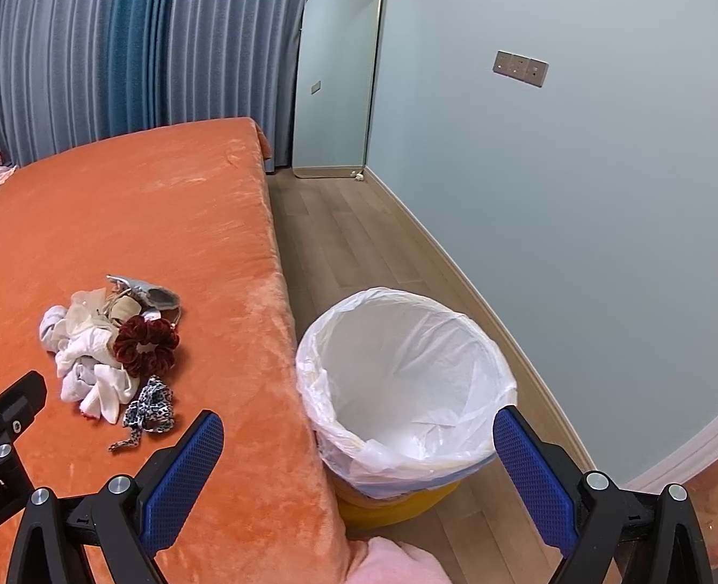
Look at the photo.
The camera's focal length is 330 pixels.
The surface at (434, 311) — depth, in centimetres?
46 cm
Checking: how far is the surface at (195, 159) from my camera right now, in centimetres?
88 cm
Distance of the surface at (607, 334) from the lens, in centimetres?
72 cm
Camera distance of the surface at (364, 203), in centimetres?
188 cm
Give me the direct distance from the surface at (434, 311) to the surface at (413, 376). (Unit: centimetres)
13 cm
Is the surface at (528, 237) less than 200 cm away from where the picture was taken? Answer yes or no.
yes
